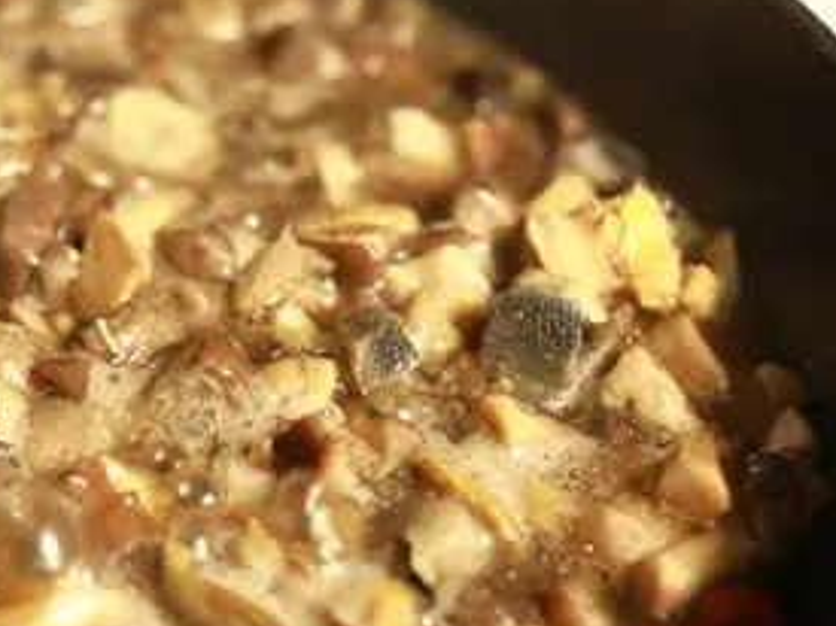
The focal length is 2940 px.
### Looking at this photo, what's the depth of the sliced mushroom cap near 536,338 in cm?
45cm.

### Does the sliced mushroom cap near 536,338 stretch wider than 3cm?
No.

